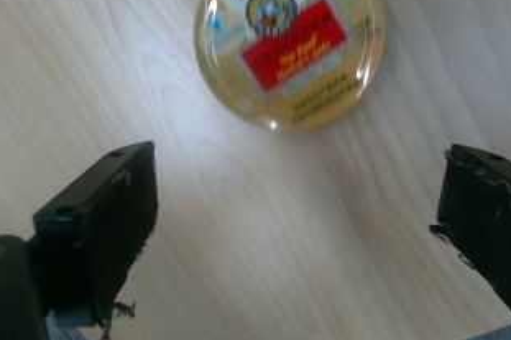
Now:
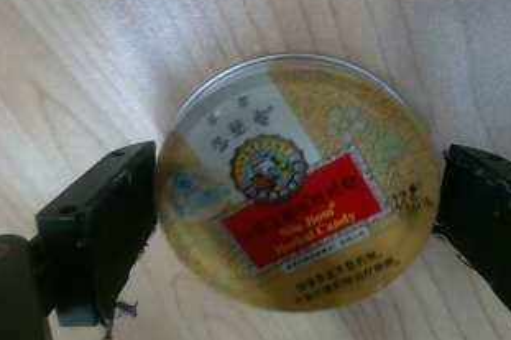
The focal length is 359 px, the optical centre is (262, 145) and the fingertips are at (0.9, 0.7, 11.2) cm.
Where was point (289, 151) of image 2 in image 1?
out of view
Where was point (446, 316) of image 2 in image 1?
[409, 170]
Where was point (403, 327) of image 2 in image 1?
[377, 181]
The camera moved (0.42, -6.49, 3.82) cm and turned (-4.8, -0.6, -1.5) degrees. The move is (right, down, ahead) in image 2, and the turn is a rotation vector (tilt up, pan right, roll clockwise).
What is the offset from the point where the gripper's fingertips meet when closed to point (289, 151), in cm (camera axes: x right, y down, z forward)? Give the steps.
In image 1: out of view, so can't triangulate
Estimated depth ≈ 8.4 cm
Right of the camera = (x − centre x) × depth ÷ focal length = (289 − 262) × 8.4 ÷ 359 = 0.6 cm
Down from the camera = (y − centre y) × depth ÷ focal length = (151 − 145) × 8.4 ÷ 359 = 0.1 cm
Offset = (right, down, depth) − fingertips = (0.6, 0.1, 8.4) − (0.9, 0.7, 11.2) = (-0.3, -0.6, -2.8) cm
Between the fingers? maybe
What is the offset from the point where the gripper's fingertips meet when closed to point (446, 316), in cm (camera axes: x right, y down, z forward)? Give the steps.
In image 1: (409, 170)
Lens distortion: small
Corrected for the turn = (409, 170) rotated by (4.8, 0.6, 1.5) degrees = (413, 144)
Parallax in y = 144 − 316 = -172 px
Pixels from centre = 144 − 145 = -1 px
Depth = (focal length × move down − pixels from centre × move ahead) ÷ parallax = (359 × (-6.49) − (-1) × 3.82) ÷ (-172) = (-2329.91 − (-3.82)) ÷ (-172) = -2326.09 ÷ (-172) = 13.5 cm
Right of the camera = (x − centre x) × depth ÷ focal length = (446 − 262) × 13.5 ÷ 359 = 6.9 cm
Down from the camera = (y − centre y) × depth ÷ focal length = (316 − 145) × 13.5 ÷ 359 = 6.4 cm
Offset = (right, down, depth) − fingertips = (6.9, 6.4, 13.5) − (0.9, 0.7, 11.2) = (6.0, 5.7, 2.3) cm
Between the fingers? no
